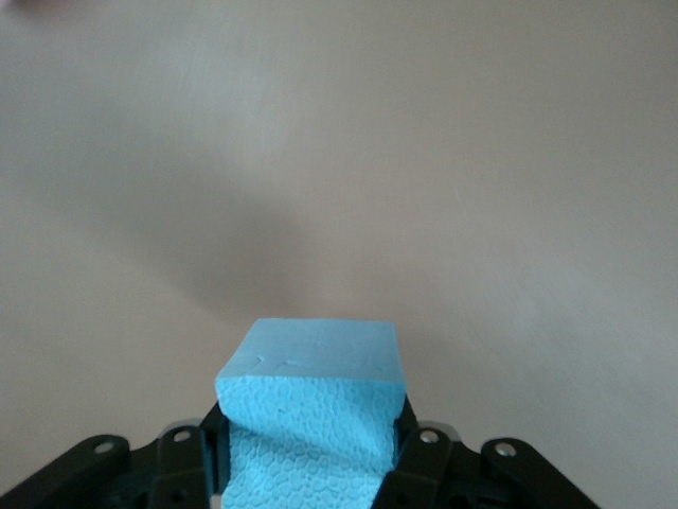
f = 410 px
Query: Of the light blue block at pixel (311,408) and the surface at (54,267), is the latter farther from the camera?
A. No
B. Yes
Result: B. Yes
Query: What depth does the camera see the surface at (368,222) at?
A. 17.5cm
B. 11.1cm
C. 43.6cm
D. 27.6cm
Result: D. 27.6cm
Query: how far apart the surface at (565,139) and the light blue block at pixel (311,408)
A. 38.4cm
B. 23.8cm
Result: B. 23.8cm
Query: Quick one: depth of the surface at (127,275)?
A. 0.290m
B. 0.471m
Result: A. 0.290m
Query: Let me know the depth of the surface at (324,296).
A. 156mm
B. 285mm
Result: B. 285mm
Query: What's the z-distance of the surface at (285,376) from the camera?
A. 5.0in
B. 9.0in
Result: A. 5.0in
